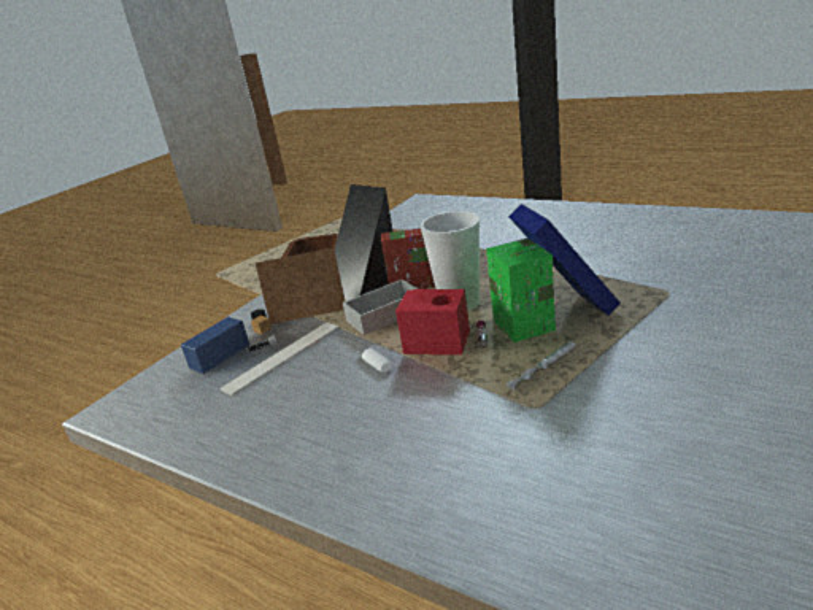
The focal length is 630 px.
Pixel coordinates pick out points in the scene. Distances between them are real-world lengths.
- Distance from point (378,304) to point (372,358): 135mm
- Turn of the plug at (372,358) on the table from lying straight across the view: 55°
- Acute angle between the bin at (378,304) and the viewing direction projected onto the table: 64°
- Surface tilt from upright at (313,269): 12°
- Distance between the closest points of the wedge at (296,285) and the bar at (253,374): 27mm
